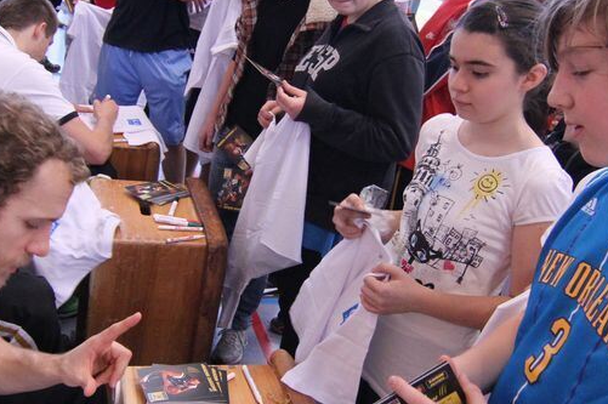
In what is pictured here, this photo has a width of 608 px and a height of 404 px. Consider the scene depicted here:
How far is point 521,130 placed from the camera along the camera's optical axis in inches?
60.9

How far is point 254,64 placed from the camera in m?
2.55

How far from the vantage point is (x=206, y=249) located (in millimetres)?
2336

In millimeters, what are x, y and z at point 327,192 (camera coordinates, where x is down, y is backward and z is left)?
(-34, -2293, -79)

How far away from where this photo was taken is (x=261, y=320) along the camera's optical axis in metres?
3.13

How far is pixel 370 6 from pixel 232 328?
54.4 inches

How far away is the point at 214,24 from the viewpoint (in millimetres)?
2964

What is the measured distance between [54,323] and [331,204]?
985 mm

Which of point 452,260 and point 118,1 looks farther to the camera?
point 118,1

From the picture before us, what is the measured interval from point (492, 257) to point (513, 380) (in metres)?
0.46

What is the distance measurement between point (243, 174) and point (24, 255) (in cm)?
131

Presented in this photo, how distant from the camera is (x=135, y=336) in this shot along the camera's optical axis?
2.39 metres

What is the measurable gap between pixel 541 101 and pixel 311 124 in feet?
2.29

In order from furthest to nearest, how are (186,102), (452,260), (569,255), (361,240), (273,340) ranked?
(186,102) → (273,340) → (361,240) → (452,260) → (569,255)

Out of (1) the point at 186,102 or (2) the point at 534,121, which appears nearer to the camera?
(2) the point at 534,121

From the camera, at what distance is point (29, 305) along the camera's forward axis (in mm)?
2092

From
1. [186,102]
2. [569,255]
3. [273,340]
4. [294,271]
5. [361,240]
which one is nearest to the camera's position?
[569,255]

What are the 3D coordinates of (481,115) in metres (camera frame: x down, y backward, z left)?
(-0.20, -1.54, -0.41)

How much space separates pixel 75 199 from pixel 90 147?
0.32 metres

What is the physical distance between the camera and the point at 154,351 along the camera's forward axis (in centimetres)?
243

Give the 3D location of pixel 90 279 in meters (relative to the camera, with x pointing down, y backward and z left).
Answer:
(0.27, -2.33, 0.75)

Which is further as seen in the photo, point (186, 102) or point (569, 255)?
point (186, 102)

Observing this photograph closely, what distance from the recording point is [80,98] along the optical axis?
159 inches
